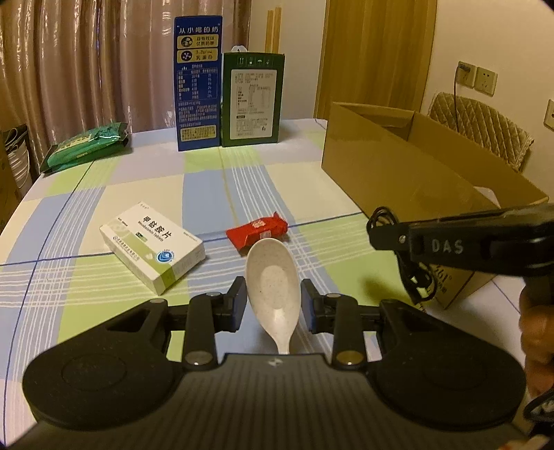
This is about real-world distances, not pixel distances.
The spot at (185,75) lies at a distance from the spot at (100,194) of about 0.264 m.
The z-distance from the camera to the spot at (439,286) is 0.234 m.
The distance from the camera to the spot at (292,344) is 0.201 m.
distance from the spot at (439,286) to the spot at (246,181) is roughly 0.319 m
